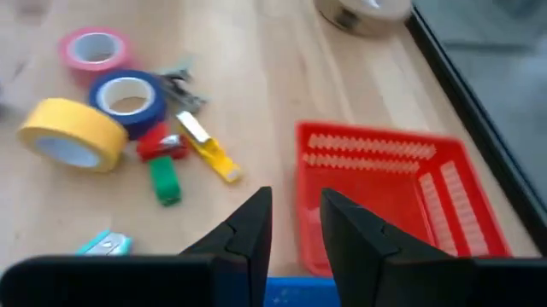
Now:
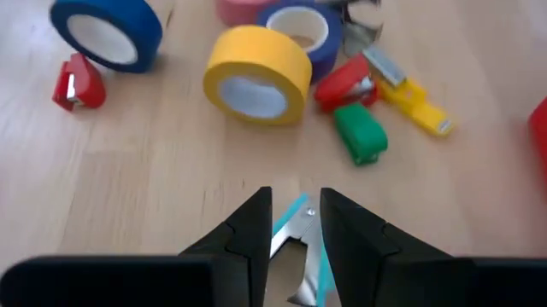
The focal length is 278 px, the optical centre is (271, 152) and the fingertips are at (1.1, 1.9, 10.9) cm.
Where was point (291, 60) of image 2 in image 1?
[95, 127]
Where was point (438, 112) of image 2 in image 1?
[230, 165]
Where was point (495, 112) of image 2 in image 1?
[276, 164]
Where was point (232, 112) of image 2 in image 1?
[57, 161]
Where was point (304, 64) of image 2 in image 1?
[112, 129]
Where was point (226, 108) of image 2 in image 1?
[50, 159]
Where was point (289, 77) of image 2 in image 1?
[92, 139]
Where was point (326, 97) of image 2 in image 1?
[144, 151]
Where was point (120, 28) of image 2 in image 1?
out of view
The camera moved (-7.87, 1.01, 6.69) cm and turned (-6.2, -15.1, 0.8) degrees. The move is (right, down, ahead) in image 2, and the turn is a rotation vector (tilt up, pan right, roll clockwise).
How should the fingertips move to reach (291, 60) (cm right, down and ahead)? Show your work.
In image 1: (95, 127)
Lens distortion: small
Without the rotation = (95, 127) rotated by (6.2, 15.1, -0.8) degrees = (183, 103)
Shift in x = 183 - 291 = -108 px
Pixels from centre = 183 - 271 = -88 px
Depth = (focal length * move right - pixels from centre * move ahead) / shift = (278 * (-7.87) - (-88) * 6.69) / (-108) = (-2187.86 - (-588.72)) / (-108) = -1599.14 / (-108) = 14.8 cm
Right of the camera = (x - centre x) * depth / focal length = (291 - 271) * 14.8 / 278 = 1.1 cm
Down from the camera = (y - centre y) * depth / focal length = (60 - 152) * 14.8 / 278 = -4.9 cm
From the fingertips = (right, down, depth) - fingertips = (1.1, -4.9, 14.8) - (1.1, 1.9, 10.9) = (0.0, -6.8, 3.9) cm
Between the fingers? no
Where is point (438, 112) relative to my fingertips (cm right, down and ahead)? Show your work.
In image 1: (230, 165)
Lens distortion: small
Without the rotation = (230, 165) rotated by (6.2, 15.1, -0.8) degrees = (304, 135)
Shift in x = 304 - 438 = -134 px
Pixels from centre = 304 - 271 = 33 px
Depth = (focal length * move right - pixels from centre * move ahead) / shift = (278 * (-7.87) - 33 * 6.69) / (-134) = (-2187.86 - 220.77) / (-134) = -2408.63 / (-134) = 18.0 cm
Right of the camera = (x - centre x) * depth / focal length = (438 - 271) * 18.0 / 278 = 10.8 cm
Down from the camera = (y - centre y) * depth / focal length = (112 - 152) * 18.0 / 278 = -2.6 cm
From the fingertips = (right, down, depth) - fingertips = (10.8, -2.6, 18.0) - (1.1, 1.9, 10.9) = (9.7, -4.5, 7.1) cm
Between the fingers? no
